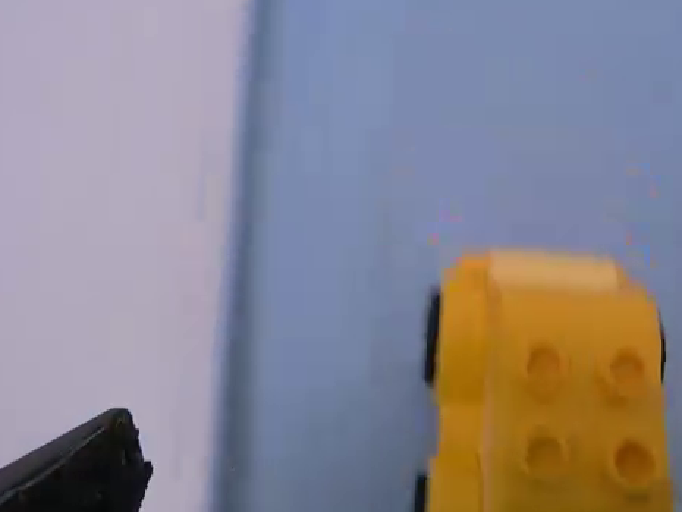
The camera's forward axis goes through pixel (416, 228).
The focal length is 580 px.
What are the coordinates, in millimeters, of the yellow car in a camera-centered frame with axes x right, y down, z forward? [28, 36, 100]
